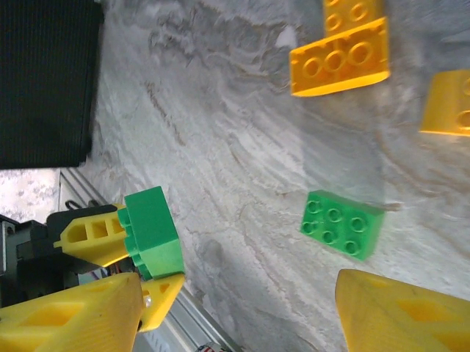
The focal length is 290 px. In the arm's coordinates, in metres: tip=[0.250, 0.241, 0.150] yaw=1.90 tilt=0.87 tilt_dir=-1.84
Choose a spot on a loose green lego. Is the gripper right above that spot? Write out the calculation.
Loose green lego: pixel (341, 224)
Going straight down, the gripper lands at: (368, 232)
Error right in the image ≈ -0.017 m
Error up in the image ≈ 0.003 m
Image right, in the arm's axes = (cos(yaw), sin(yaw)) = (cos(1.90), sin(1.90)) = (-0.323, 0.946)
Image up, in the arm's axes = (-sin(yaw), cos(yaw)) = (-0.946, -0.323)
Move = error right × image right + error up × image up = -0.017 × (-0.323, 0.946) + 0.003 × (-0.946, -0.323) = (0.003, -0.017) m
New position = tip + move = (0.250, 0.241) + (0.003, -0.017) = (0.253, 0.224) m
Distance to move = √(0.003² + (-0.017)²) = 0.017 m
Lined up (within 0.02 m)? 0.017 < 0.02, so yes
